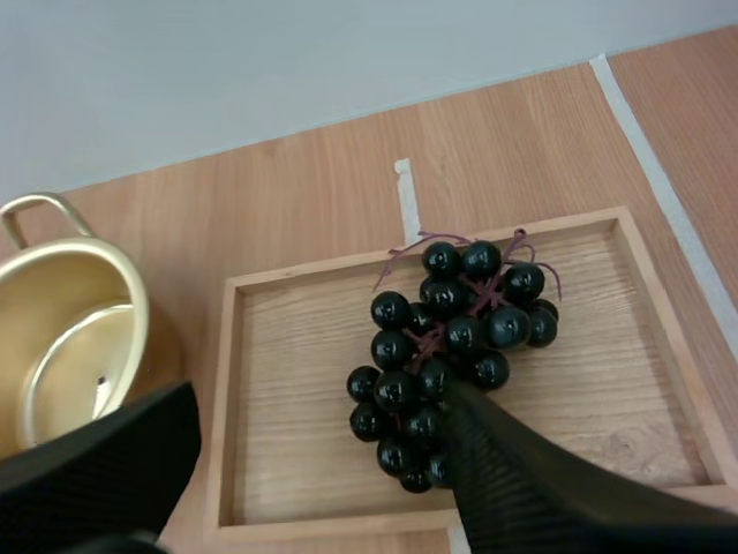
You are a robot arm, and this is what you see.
Is it the spot at (345, 451) or the grapes near (450, 347) that's closer to the camera?
[A] the spot at (345, 451) [B] the grapes near (450, 347)
Answer: [B] the grapes near (450, 347)
Checking: how far is the wooden tray near (225, 404) from my camera right now?
[A] 15.3 in [B] 10.5 in [C] 7.2 in
Answer: [B] 10.5 in
delta depth the spot at (491, 122) vs the spot at (707, 426)?
[A] 3.2 in [B] 15.9 in [C] 9.3 in [D] 5.4 in
Answer: [D] 5.4 in
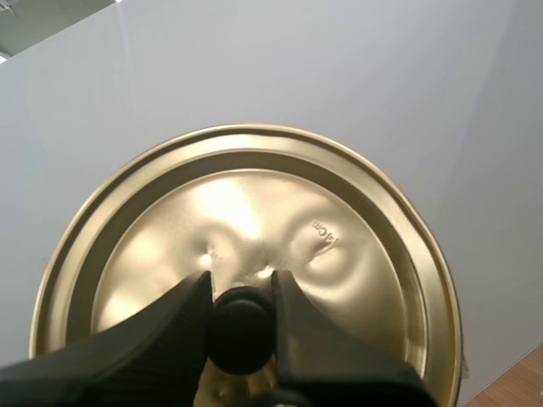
Is it the spot at (268, 19) or the spot at (333, 224) that's closer to the camera?
[A] the spot at (268, 19) [B] the spot at (333, 224)
Answer: [B] the spot at (333, 224)
Checking: how far is the spot at (208, 161) from my camera right now?
[A] 9.9 in [B] 3.4 in [C] 5.8 in [D] 16.7 in
Answer: [C] 5.8 in
delta depth the spot at (496, 173) vs the lid near (254, 194)?
[A] 78.1 in [B] 44.3 in [C] 14.2 in [D] 25.1 in
Answer: [C] 14.2 in
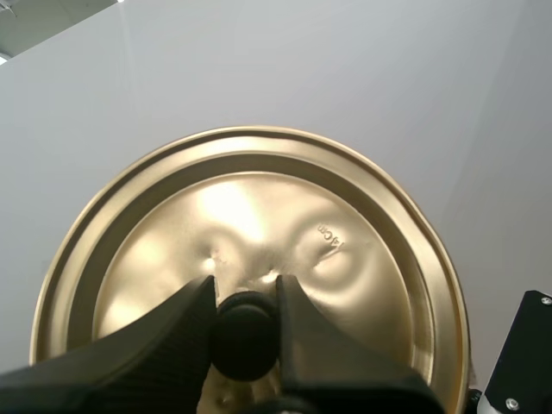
Is it the lid near (371, 260) or the spot at (281, 27) that's closer to the camera?
[A] the lid near (371, 260) [B] the spot at (281, 27)
Answer: [A] the lid near (371, 260)
Checking: how far is the spot at (170, 49) from my camera right now?
[A] 7.8 in [B] 16.4 in
Answer: [B] 16.4 in
delta depth the spot at (149, 78) vs the spot at (396, 297)?
[A] 10.9 in [B] 18.6 in
Answer: [A] 10.9 in
